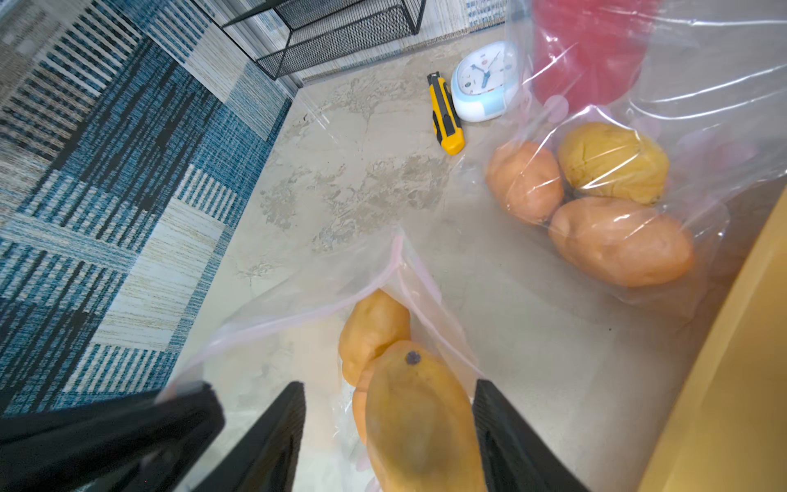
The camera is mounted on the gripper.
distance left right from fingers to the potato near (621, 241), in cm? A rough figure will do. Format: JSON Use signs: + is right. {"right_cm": 17}
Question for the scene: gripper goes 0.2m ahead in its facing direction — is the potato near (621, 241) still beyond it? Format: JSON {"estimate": false}
